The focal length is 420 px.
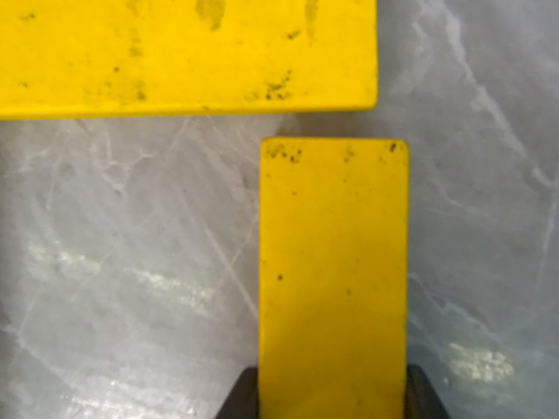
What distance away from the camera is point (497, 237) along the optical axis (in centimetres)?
9.4

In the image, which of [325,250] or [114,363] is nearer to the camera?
[325,250]

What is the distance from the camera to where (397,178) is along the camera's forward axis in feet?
0.266

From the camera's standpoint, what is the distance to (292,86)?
81 mm

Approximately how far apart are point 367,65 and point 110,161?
63mm

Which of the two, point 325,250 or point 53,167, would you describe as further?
point 53,167

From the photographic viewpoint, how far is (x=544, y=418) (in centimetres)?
9.8

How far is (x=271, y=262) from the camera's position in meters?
0.086

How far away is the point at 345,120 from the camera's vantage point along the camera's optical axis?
0.310 feet

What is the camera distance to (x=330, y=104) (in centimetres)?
8.1

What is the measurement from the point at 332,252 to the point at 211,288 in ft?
0.112

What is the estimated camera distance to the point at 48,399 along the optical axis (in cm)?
11.3

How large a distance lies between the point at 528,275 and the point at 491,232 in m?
0.013

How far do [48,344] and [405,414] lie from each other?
0.272 ft

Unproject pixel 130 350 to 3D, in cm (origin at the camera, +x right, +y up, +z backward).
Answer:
(-3.4, -3.0, -10.9)

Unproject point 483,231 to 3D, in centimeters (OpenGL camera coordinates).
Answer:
(4.8, -0.5, -9.4)

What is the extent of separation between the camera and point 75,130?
0.103 metres

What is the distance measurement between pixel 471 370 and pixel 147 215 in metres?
0.083

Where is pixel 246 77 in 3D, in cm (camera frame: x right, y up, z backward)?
(-0.6, 2.5, -8.2)
